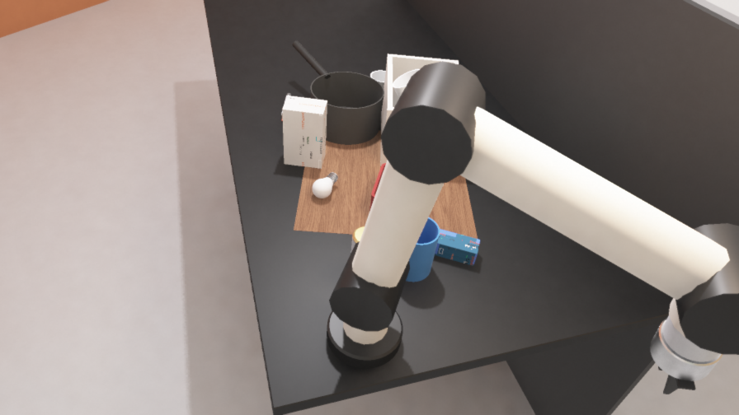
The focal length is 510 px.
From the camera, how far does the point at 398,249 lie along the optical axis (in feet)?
2.354

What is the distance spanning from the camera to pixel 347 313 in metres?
0.813

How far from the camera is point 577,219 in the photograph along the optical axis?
1.886 ft

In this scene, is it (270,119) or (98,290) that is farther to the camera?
(98,290)

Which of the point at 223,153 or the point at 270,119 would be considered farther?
the point at 223,153

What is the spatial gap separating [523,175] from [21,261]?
6.790 ft

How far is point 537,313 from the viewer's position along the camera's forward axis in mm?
1013

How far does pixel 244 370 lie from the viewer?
1.706m

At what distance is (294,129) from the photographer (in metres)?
1.226

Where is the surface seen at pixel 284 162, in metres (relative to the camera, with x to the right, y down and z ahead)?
(-0.215, -0.114, 1.295)

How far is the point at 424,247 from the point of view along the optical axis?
97.9 cm

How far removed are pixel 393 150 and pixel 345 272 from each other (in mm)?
285

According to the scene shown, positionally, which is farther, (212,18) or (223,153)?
(223,153)

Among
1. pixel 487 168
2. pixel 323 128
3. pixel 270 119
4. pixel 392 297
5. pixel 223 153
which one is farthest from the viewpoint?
pixel 223 153

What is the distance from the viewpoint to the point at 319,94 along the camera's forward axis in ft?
4.761

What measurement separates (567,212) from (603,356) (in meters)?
0.921

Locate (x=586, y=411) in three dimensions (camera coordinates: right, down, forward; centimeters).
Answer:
(60.3, 56.8, 142.0)

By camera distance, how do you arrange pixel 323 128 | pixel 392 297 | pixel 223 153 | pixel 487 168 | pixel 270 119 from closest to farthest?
pixel 487 168 < pixel 392 297 < pixel 323 128 < pixel 270 119 < pixel 223 153

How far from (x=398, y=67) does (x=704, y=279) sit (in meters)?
1.046

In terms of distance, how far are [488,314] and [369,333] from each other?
0.272 metres

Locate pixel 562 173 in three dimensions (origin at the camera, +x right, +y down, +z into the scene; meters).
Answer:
(0.217, -0.038, 0.571)

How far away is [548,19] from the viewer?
1.348 m

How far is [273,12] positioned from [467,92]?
1.638 m
